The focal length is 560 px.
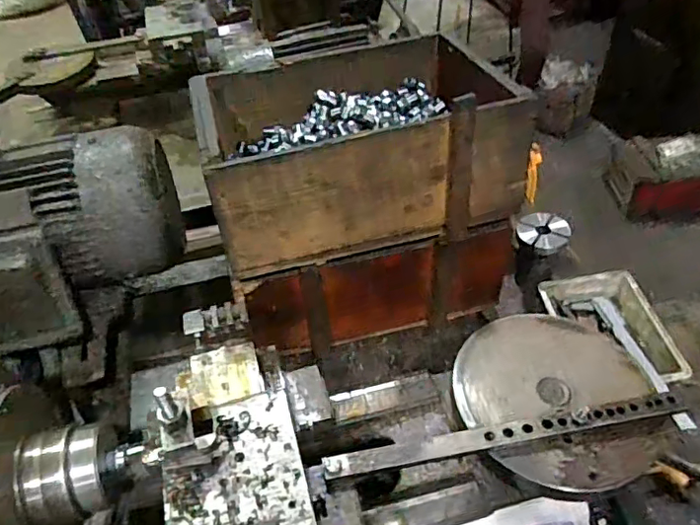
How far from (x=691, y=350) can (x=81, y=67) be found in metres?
1.704

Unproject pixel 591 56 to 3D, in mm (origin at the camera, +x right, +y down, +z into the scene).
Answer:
(996, -850, 2353)

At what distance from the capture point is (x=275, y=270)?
0.632 meters

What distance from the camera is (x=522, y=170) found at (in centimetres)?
64.8

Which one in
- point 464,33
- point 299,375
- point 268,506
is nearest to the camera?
point 268,506

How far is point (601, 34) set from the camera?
2.280m

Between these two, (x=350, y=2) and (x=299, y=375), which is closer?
(x=299, y=375)

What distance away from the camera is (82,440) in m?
0.419

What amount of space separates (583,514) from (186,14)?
1.137m

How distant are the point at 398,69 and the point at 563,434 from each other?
513 millimetres

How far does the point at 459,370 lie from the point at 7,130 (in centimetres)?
124.4

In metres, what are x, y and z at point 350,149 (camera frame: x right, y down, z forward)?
(0.001, -0.114, 0.560)

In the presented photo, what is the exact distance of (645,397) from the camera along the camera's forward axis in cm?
53.2

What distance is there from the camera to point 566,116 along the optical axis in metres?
2.582

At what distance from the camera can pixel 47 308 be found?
601 mm

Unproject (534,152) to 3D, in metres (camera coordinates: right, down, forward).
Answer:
(0.318, -0.190, 0.980)

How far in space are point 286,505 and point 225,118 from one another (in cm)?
50.4

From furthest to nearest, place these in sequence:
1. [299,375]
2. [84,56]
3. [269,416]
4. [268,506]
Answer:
1. [84,56]
2. [299,375]
3. [269,416]
4. [268,506]

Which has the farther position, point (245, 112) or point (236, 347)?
point (245, 112)

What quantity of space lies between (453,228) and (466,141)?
0.107 metres

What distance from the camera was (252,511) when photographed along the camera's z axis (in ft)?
1.397

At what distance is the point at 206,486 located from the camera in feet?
1.440

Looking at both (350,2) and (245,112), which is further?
(350,2)
